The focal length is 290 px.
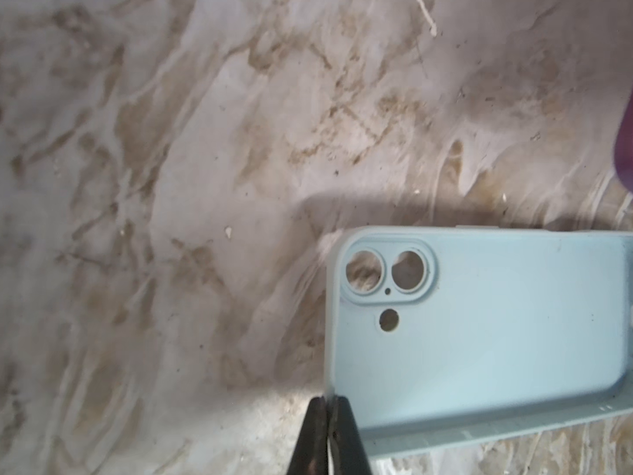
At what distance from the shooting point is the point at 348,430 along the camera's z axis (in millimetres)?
75

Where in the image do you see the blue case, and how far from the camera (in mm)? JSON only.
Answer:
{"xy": [509, 328], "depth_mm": 117}

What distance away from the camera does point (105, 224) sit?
0.109m

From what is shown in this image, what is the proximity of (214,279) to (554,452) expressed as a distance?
178 mm

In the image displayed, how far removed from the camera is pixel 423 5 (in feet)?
0.380

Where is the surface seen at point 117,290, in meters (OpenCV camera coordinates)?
(-0.072, 0.018, 0.110)

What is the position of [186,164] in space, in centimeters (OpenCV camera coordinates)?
(-4.7, -2.5, 11.0)

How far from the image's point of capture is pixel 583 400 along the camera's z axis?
4.97 inches

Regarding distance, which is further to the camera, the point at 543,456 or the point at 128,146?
the point at 543,456

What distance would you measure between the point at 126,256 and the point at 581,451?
224mm

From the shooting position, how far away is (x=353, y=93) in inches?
4.53

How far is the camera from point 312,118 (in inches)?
4.48

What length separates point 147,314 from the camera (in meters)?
0.112

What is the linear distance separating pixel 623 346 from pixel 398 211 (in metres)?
0.127

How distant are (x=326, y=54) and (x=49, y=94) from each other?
0.095m

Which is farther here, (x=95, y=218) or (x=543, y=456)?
(x=543, y=456)

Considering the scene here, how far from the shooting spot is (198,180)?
0.111 meters
